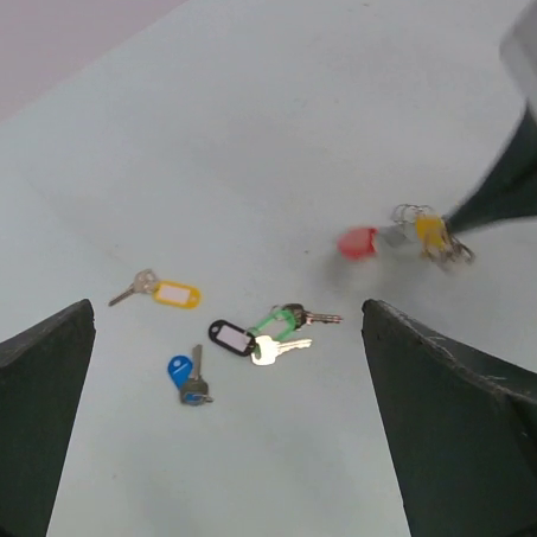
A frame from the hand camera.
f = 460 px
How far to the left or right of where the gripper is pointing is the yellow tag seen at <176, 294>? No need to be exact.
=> left: 5 cm
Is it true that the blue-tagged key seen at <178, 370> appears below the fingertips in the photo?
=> yes
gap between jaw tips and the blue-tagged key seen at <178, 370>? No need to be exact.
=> about 27 cm
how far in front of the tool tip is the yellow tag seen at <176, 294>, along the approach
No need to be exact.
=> about 17 cm
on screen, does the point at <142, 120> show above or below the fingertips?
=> above
